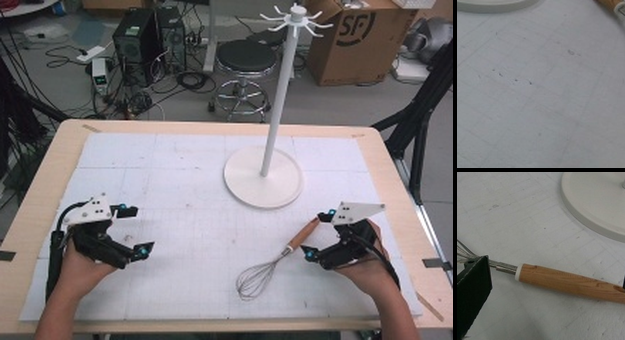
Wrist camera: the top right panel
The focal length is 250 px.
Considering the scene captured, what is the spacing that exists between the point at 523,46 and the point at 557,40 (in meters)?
0.045

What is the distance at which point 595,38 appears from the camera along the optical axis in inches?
12.77

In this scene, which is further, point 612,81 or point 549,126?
point 612,81

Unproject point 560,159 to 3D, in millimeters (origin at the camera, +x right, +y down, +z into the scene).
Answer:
(14, 57, 193)

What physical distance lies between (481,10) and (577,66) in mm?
142

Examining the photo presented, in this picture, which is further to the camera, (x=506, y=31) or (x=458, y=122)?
(x=506, y=31)

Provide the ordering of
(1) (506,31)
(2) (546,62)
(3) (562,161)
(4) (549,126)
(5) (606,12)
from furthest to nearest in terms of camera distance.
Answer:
(5) (606,12), (1) (506,31), (2) (546,62), (4) (549,126), (3) (562,161)

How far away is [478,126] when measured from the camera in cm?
19.6

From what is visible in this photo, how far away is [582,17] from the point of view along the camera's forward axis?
1.168 ft

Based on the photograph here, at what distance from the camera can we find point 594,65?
11.16 inches

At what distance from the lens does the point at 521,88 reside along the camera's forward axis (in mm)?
235

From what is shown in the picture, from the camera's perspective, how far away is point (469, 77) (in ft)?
0.757

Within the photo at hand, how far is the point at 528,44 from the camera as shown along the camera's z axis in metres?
0.287

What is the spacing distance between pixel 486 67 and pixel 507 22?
0.091 m

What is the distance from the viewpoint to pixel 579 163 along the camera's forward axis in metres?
0.194

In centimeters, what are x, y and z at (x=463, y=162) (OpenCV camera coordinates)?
(-5.5, 5.6, 17.3)

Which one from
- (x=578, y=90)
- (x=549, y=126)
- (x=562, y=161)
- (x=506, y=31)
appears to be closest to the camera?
(x=562, y=161)

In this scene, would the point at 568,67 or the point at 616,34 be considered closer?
the point at 568,67

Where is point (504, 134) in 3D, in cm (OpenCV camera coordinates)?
(-3.0, 4.0, 19.7)

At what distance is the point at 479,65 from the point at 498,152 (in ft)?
0.318

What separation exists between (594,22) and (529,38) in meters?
0.109

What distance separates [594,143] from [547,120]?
42 mm

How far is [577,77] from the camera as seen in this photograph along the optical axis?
10.39 inches
